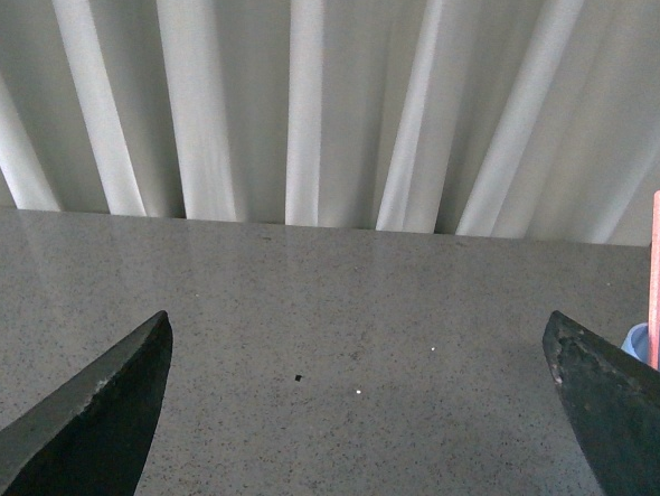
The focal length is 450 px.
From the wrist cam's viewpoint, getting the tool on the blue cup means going down.
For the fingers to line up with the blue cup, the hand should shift 25.4 cm to the right.
